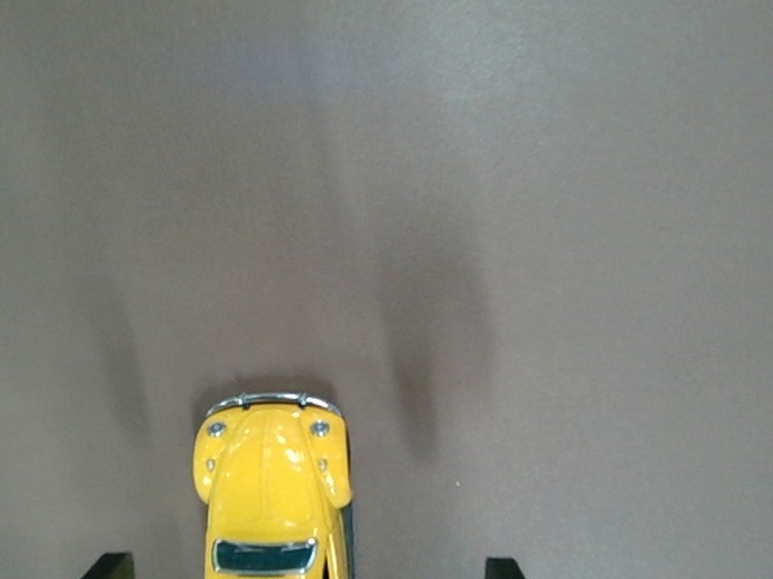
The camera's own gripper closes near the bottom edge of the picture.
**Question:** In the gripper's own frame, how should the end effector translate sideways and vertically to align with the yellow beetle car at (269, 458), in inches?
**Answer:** left: 0.5 and up: 1.2

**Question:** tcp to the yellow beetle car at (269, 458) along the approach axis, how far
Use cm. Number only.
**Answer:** 0.7

